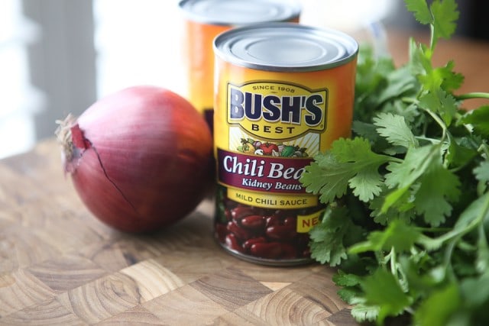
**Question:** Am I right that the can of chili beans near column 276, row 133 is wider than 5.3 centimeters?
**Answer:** Yes

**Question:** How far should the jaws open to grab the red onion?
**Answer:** Approx. 7.8 centimeters

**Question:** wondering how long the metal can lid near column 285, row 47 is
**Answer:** Approx. 7.6 centimeters

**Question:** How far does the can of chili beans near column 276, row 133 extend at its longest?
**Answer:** Approx. 12.3 centimeters

